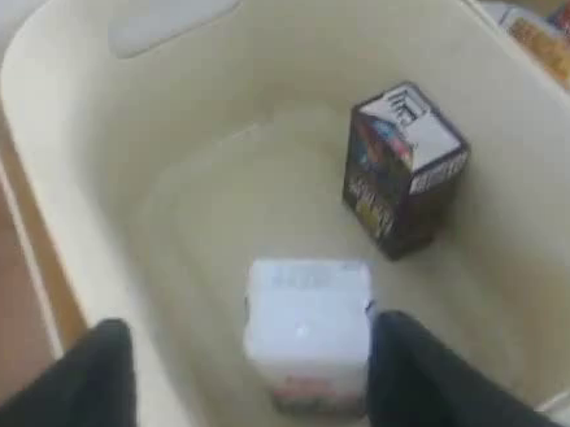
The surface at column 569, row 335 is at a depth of 25.5 centimetres.
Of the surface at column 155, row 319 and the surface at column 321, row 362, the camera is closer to the surface at column 321, row 362.
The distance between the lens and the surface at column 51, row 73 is 29.2 centimetres.
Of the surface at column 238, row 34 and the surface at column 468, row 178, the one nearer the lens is the surface at column 468, row 178.
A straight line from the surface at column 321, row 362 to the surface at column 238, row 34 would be 19.8 centimetres long.
